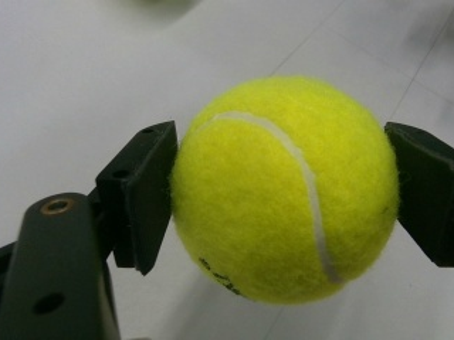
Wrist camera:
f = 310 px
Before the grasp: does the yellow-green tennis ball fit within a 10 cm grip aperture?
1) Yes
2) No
1

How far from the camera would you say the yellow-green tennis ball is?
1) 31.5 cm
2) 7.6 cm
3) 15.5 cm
2

